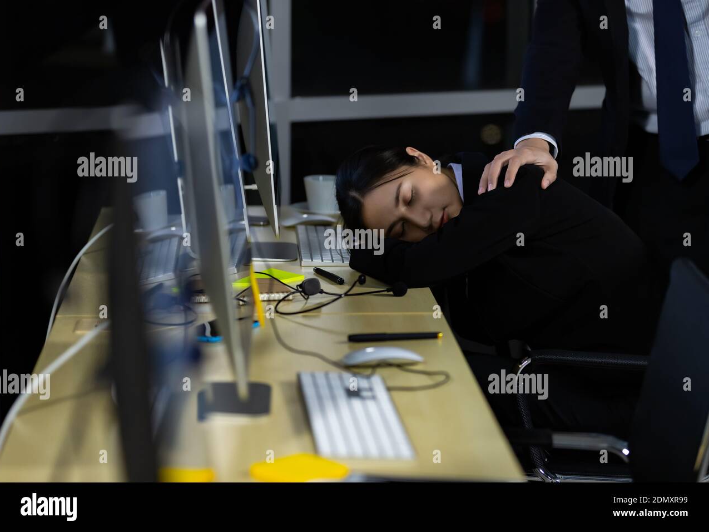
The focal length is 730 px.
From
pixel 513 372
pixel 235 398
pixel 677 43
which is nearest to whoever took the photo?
pixel 235 398

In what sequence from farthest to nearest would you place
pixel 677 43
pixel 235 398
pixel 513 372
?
pixel 677 43
pixel 513 372
pixel 235 398

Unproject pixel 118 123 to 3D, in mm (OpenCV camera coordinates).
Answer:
(-226, -136, 704)

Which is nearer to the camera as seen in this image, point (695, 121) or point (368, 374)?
point (368, 374)

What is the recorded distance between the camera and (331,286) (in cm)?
170

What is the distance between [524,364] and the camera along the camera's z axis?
1452 mm

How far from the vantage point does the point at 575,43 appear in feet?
6.79

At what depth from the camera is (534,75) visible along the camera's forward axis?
6.73ft

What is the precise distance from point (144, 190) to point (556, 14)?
1250 mm

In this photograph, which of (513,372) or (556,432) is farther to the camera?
(513,372)

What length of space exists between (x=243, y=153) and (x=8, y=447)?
108 centimetres

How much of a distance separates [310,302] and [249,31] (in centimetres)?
60

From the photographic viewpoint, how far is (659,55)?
1.94 metres

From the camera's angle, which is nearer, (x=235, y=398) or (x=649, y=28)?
(x=235, y=398)

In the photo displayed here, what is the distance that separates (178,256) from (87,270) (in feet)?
1.57

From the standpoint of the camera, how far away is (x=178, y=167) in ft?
5.16

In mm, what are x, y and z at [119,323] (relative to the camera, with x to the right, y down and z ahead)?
(-206, 50, 644)

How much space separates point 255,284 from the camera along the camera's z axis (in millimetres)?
1302

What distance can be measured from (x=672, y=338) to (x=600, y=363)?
35cm

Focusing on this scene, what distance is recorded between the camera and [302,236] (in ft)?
7.07

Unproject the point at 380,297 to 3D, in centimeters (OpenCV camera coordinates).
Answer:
(6, 7, 163)

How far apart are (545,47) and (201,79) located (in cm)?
148

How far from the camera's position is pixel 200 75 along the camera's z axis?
845 mm
